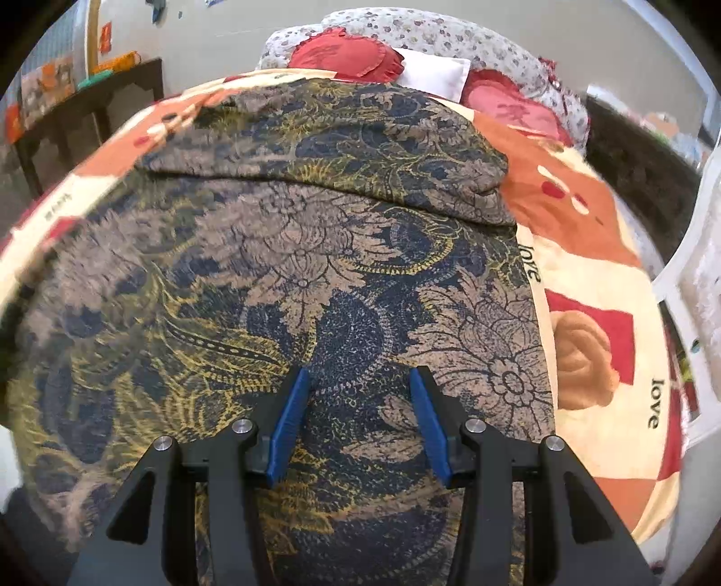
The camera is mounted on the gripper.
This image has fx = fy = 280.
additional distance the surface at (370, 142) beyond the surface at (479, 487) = 211 mm
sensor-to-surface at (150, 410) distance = 89 mm
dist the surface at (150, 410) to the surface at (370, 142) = 299 mm
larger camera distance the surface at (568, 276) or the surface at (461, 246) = The surface at (568, 276)
